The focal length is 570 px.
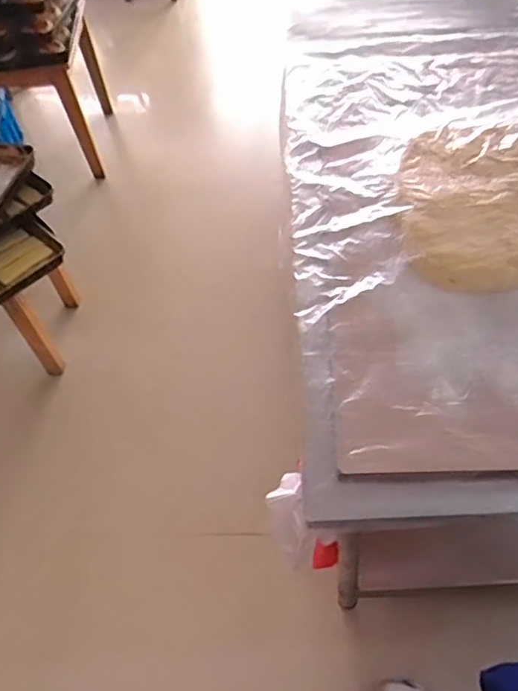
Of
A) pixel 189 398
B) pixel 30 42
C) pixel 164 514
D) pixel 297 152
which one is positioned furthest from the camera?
pixel 30 42

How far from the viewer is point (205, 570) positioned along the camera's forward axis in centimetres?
164.4

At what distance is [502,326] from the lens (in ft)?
3.260

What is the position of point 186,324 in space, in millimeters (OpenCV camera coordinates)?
(-274, -78, 2188)

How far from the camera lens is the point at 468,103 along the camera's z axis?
1.456 meters

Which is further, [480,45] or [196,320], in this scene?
[196,320]

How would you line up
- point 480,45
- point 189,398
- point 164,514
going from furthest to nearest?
point 189,398
point 164,514
point 480,45

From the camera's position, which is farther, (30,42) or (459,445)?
(30,42)

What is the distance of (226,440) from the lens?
186.5 centimetres

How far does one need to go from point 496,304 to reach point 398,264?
7.62 inches

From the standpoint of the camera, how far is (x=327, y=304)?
1068mm

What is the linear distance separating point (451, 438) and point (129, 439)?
1.425m

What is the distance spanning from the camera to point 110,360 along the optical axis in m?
2.181

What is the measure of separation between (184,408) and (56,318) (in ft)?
1.962

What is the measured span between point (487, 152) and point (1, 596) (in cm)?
179.0

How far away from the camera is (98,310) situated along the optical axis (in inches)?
87.86

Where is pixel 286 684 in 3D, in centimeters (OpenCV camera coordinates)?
(7.6, 93.1, 151.8)

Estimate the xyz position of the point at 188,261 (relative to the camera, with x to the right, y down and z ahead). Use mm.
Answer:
(-268, -319, 2223)

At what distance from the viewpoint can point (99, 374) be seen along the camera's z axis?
2.152m

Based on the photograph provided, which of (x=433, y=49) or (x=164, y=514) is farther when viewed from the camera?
(x=164, y=514)

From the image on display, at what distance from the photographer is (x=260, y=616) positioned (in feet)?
5.191

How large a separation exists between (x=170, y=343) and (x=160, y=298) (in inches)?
7.23

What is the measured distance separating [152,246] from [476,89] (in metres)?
1.302
